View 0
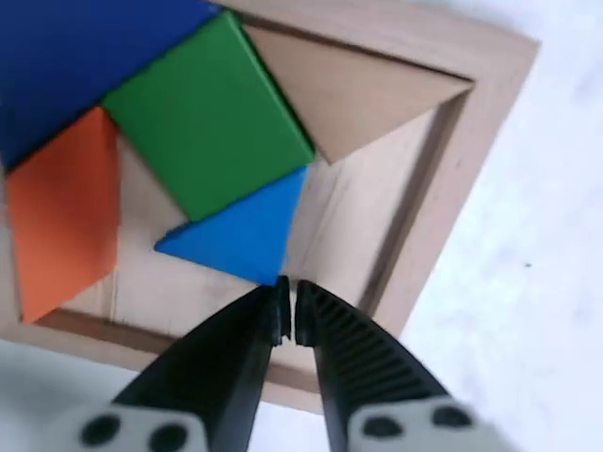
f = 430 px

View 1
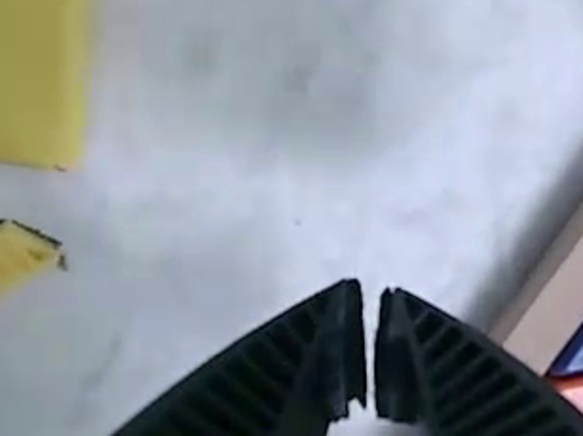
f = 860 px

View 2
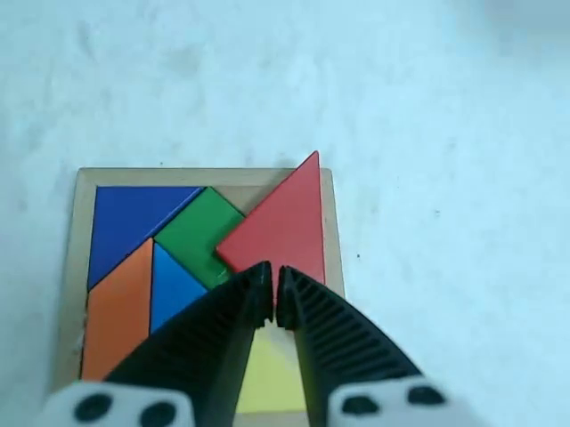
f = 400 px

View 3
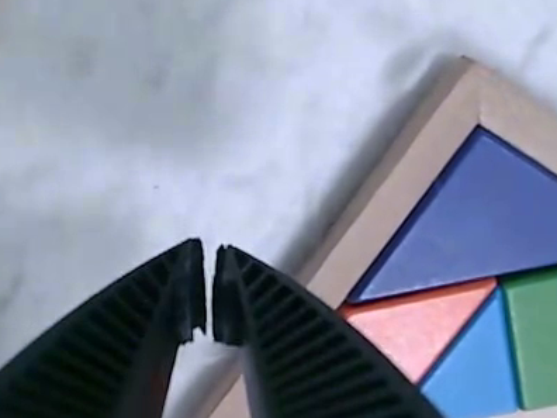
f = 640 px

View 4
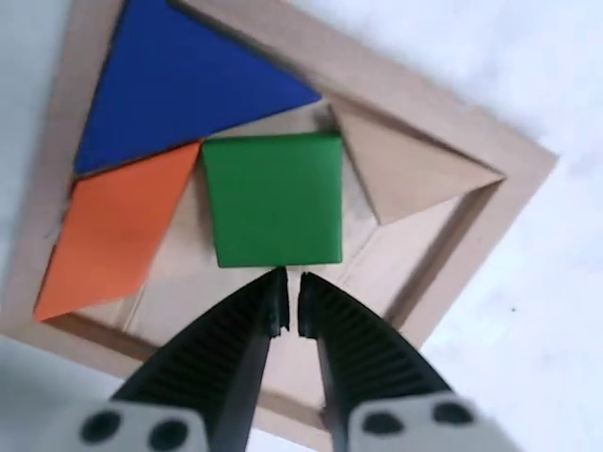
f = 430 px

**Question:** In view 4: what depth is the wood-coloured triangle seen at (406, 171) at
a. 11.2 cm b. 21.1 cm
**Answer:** a

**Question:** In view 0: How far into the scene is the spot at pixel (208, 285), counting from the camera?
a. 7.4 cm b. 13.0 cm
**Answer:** b

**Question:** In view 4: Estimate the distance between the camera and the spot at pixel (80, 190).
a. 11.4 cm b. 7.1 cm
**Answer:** a

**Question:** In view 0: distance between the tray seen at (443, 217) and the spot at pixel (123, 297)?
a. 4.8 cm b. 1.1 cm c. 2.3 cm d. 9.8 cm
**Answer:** d

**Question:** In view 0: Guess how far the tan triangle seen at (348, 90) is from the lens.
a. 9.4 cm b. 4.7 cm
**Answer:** a

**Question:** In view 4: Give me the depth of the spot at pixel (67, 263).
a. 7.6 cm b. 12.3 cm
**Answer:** b

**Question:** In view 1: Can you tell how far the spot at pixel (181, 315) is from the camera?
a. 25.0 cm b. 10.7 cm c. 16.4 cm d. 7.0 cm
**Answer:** c

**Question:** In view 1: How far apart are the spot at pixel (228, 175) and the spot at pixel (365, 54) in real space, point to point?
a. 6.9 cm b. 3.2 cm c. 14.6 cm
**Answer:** b

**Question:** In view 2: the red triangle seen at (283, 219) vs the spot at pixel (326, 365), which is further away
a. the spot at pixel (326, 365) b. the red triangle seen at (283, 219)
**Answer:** b

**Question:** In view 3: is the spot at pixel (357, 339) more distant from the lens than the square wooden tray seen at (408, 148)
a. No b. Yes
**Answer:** a

